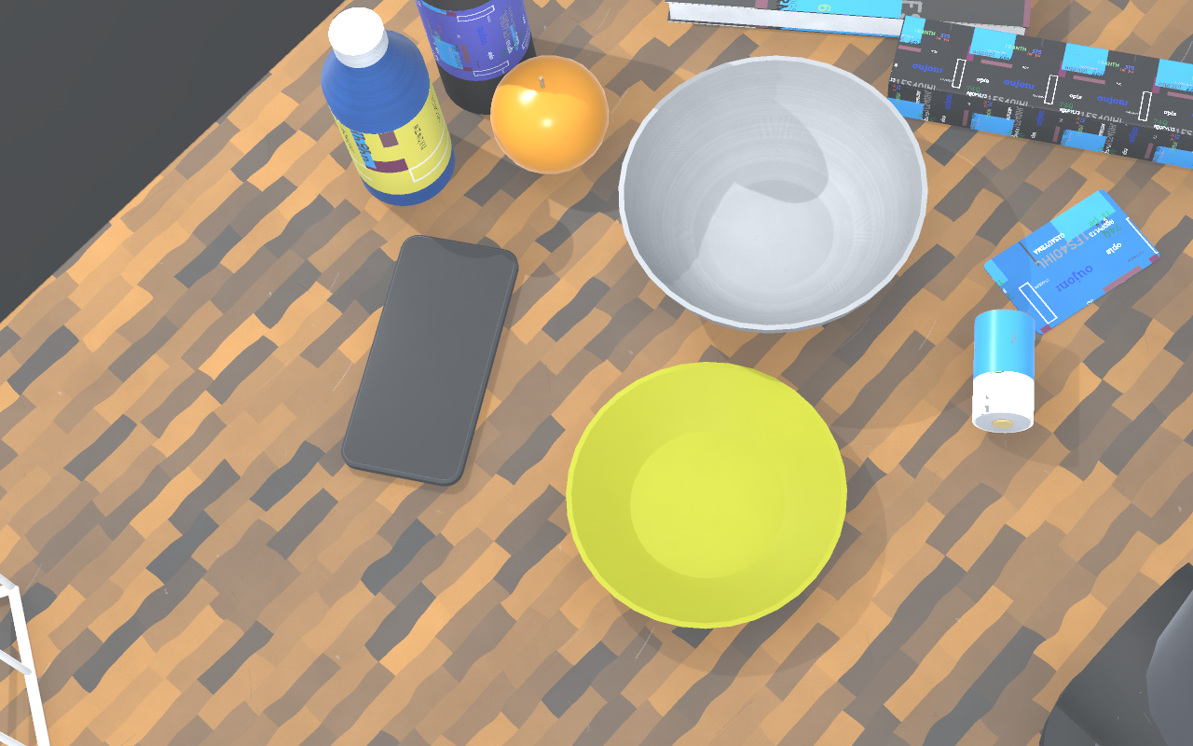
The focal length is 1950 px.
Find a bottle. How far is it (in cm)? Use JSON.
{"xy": [386, 110], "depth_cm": 107.2}
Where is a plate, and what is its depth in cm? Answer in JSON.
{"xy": [706, 495], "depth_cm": 107.7}
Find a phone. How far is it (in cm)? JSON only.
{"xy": [431, 360], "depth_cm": 112.0}
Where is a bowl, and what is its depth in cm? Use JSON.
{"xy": [773, 193], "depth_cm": 114.4}
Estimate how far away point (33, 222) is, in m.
1.565
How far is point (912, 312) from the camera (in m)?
1.111
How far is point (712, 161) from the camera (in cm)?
114.5
